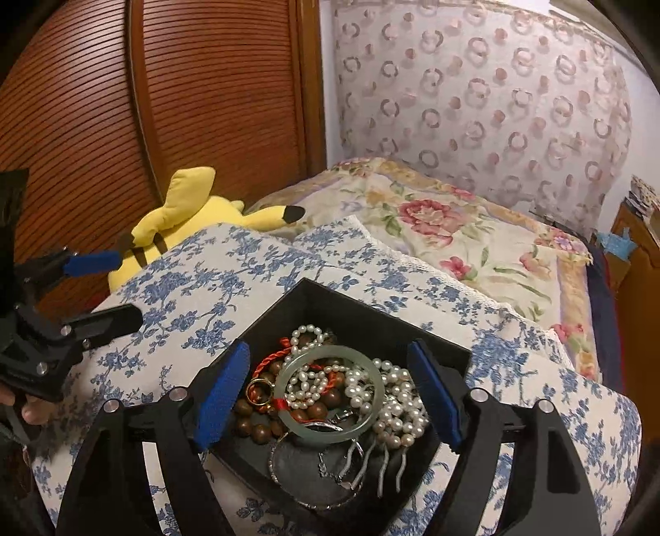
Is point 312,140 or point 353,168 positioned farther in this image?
point 312,140

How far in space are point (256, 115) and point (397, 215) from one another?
0.681m

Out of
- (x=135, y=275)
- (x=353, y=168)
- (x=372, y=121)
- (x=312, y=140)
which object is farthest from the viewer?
(x=372, y=121)

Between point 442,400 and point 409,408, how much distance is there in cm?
7.7

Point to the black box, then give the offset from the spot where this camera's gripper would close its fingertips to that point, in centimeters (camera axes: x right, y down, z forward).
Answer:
(355,318), offset (1.7, -0.9, 4.3)

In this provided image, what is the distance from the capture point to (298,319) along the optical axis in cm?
19.2

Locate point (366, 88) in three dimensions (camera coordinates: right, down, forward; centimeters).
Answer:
(28.9, -146.8, 154.0)

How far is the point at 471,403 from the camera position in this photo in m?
0.067

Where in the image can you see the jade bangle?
[330,391]

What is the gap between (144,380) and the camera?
0.581ft

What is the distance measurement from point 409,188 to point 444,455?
112.8 cm

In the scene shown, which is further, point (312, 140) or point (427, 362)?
point (312, 140)

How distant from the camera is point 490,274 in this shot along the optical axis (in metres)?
0.659

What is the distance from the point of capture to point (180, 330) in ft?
0.726

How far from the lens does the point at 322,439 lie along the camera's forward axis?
0.130 metres

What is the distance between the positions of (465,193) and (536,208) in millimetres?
909

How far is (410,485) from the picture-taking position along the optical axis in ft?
0.274

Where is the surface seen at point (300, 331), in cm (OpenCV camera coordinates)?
(-2.2, 4.1, 19.3)

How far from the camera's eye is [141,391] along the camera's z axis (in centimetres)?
16.8
